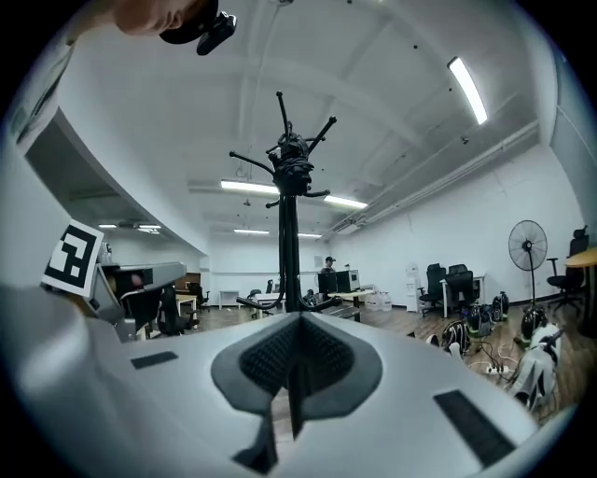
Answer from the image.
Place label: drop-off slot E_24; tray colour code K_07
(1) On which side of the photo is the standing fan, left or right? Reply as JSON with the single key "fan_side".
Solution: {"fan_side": "right"}
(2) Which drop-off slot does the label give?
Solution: E_24
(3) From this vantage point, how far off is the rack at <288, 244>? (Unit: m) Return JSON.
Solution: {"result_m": 0.34}
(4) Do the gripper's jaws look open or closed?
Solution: Closed, or nearly so
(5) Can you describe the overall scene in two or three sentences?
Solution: This is a wide fisheye view of a large room with white walls, a wooden-looking floor and bright strip lights on the ceiling. A black stand with branching arms rises in the middle, with desks, dark office chairs and a standing fan around the room. One person is partly visible at the upper left, and another is in the background.
